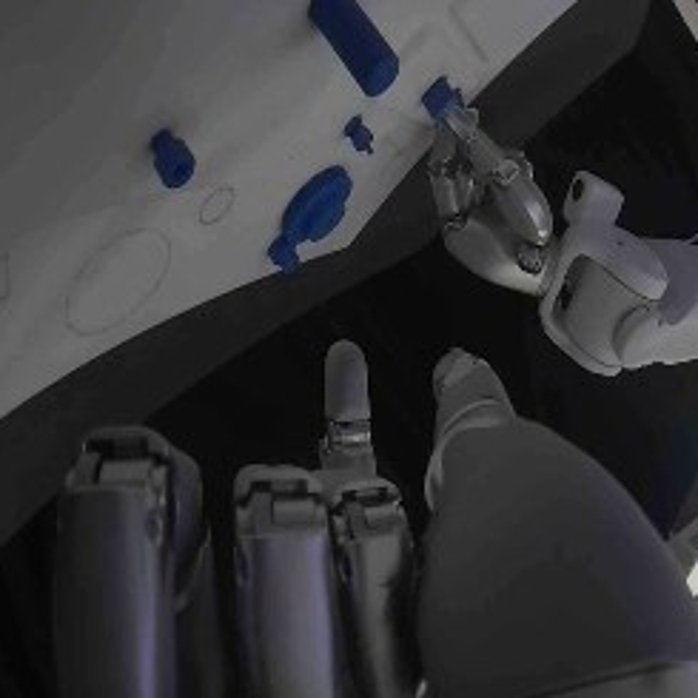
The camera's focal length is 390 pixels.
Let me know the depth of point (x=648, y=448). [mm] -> 914
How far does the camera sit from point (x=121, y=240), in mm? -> 169
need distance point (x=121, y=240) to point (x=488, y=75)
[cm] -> 31.5
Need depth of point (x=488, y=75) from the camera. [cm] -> 31.3
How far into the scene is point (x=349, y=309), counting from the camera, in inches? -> 34.0
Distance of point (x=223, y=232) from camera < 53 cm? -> yes
